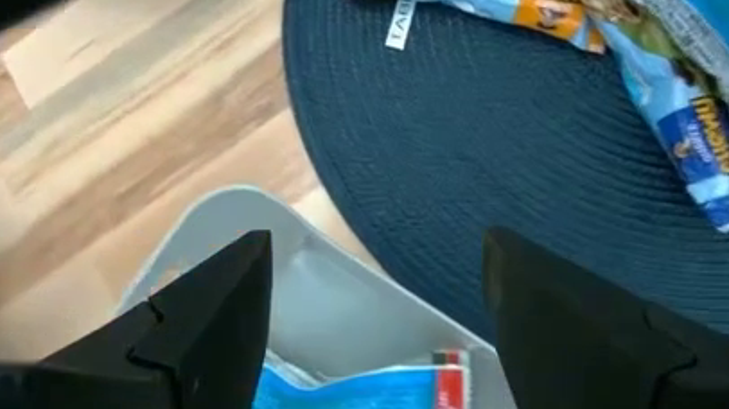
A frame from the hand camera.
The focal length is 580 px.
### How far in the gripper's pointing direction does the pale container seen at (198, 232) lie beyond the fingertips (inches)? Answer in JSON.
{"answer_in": 3.6}

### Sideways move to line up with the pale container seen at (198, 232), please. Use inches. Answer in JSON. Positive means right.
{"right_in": -2.2}

